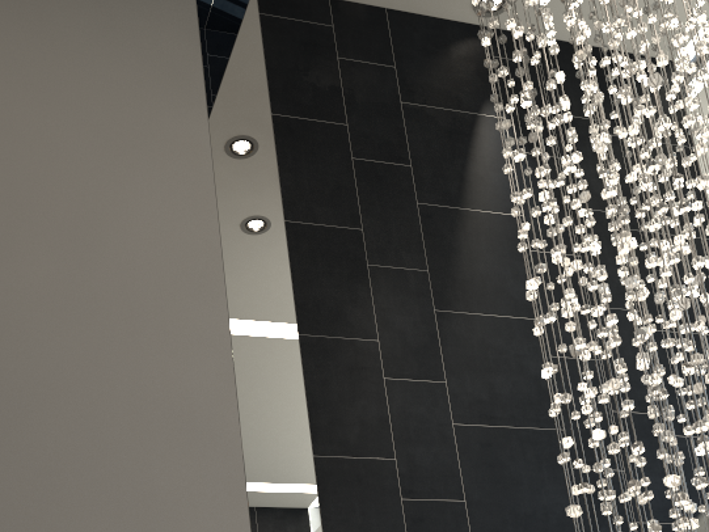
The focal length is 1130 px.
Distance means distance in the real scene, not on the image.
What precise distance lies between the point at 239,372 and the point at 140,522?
2.63 feet

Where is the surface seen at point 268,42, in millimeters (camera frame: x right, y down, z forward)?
(-403, -971, 5728)

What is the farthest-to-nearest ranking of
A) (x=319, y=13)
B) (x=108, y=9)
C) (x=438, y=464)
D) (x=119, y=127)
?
(x=319, y=13) > (x=108, y=9) > (x=119, y=127) > (x=438, y=464)

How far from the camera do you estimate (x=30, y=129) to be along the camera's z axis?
16.3 ft

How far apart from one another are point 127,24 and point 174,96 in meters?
0.39

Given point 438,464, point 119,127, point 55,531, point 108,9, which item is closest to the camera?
point 55,531

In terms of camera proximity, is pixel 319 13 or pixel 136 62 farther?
pixel 319 13

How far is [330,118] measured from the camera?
5615 mm

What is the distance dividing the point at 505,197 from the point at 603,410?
3.76 feet

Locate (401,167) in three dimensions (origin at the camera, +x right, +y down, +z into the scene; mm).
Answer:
(214, -427, 5617)

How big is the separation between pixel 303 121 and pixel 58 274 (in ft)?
4.78

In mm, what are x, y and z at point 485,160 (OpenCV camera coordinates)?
(620, -469, 5835)

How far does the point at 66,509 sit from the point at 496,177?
8.99ft

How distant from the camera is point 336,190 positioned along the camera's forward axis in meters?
5.39

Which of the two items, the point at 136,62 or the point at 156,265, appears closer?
the point at 156,265

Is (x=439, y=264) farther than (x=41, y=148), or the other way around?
(x=439, y=264)

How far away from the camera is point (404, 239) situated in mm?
5385

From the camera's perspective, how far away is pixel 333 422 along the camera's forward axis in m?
4.71

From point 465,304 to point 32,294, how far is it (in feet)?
6.30

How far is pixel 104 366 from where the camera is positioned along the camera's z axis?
4478 millimetres

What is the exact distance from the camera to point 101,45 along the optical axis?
5.36 m

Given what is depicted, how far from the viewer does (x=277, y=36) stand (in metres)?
5.77

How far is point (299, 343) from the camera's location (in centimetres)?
487
